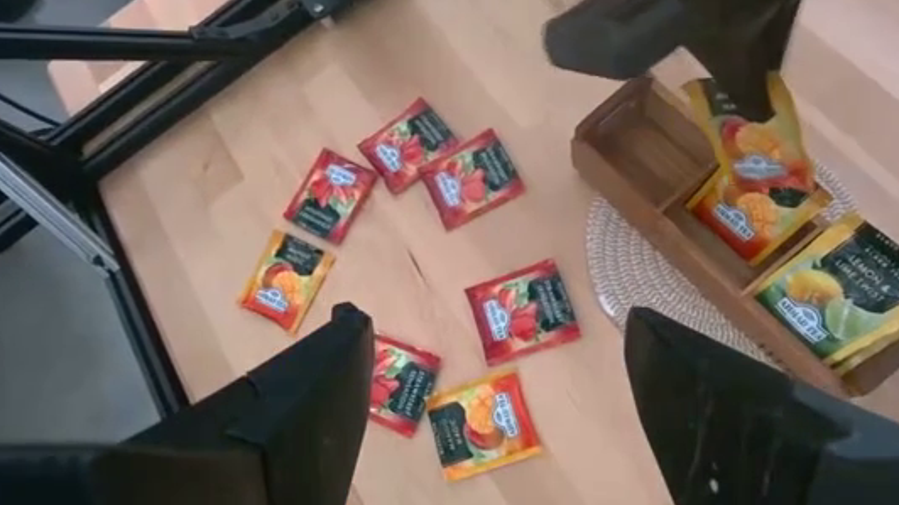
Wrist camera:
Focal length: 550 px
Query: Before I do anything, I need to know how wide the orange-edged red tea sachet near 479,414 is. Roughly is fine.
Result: 7 cm
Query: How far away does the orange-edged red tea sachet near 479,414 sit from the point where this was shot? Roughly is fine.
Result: 42 cm
